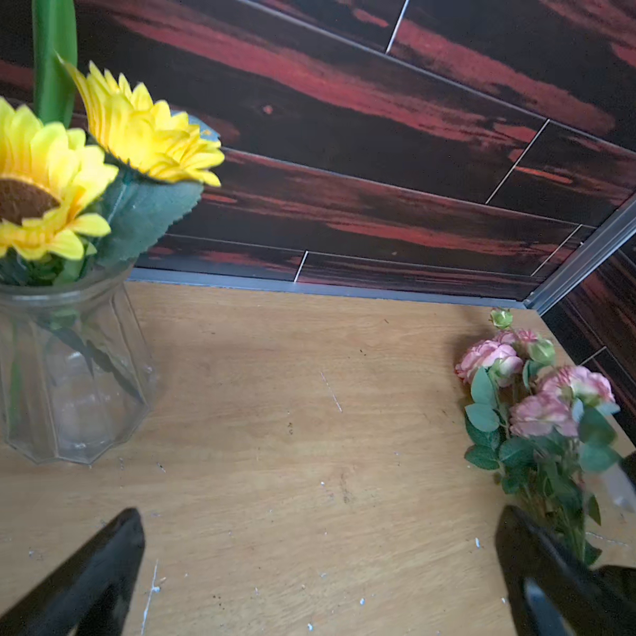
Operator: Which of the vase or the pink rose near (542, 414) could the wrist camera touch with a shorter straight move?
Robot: the vase
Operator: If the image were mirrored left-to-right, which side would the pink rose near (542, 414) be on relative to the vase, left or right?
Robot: left
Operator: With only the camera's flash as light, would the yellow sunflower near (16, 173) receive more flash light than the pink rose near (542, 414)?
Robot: yes
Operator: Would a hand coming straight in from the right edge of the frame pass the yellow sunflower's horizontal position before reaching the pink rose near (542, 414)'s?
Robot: no
